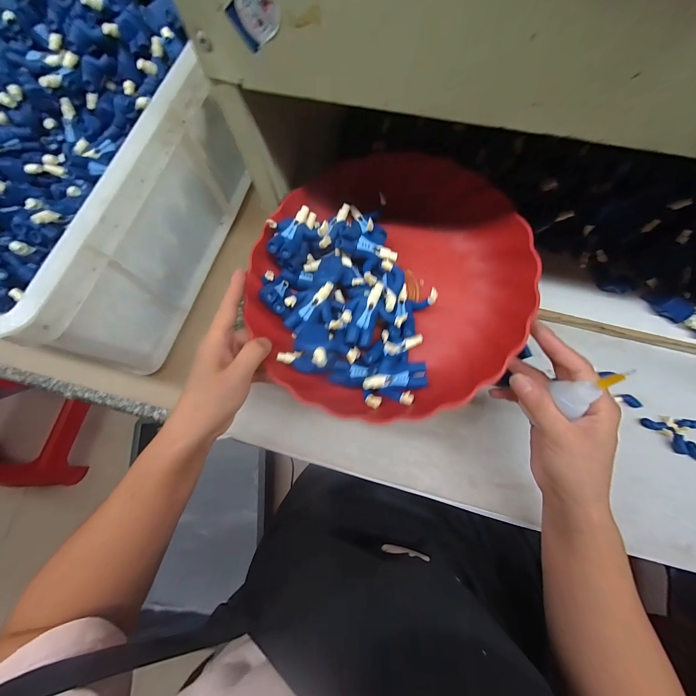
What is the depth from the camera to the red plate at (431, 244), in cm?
27.1
